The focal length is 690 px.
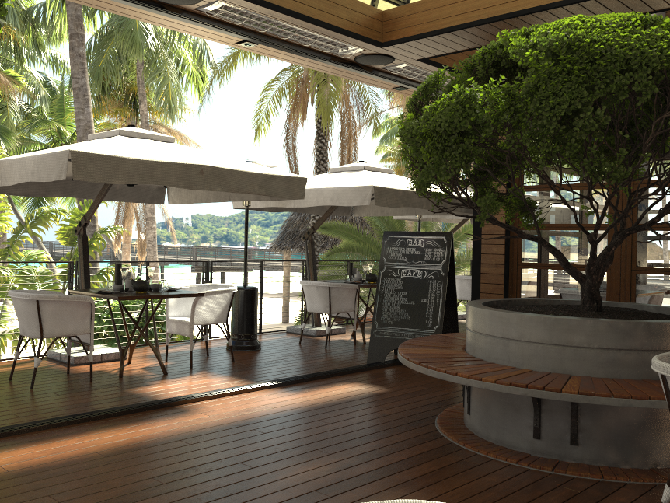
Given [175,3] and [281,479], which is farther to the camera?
[175,3]

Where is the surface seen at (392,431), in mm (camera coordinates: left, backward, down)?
(-388, -4651, 1204)

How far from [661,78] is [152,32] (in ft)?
70.6

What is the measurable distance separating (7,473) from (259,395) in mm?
2291

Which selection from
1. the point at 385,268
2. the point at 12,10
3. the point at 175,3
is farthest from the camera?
the point at 12,10

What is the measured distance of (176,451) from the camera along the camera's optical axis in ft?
13.4

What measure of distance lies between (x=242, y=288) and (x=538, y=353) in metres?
4.35

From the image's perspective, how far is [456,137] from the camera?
3781 mm

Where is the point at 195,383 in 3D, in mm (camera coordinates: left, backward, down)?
(1214, -5986, 1149)

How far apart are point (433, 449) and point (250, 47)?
377cm

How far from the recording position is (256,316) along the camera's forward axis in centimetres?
793

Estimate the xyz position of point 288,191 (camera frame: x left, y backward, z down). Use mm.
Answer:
(432, -6418, -559)

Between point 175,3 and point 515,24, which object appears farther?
point 515,24

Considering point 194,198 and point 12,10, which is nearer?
point 194,198

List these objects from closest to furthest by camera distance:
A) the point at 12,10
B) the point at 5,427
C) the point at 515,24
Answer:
1. the point at 5,427
2. the point at 515,24
3. the point at 12,10

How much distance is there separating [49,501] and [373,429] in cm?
215

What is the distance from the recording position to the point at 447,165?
12.9 feet

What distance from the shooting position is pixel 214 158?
20.7 ft

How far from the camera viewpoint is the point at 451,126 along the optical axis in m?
3.75

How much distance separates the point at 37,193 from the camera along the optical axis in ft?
23.2

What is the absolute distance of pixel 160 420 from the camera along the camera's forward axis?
15.5ft

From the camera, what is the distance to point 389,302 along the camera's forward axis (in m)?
7.26

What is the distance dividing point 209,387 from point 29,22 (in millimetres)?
22962
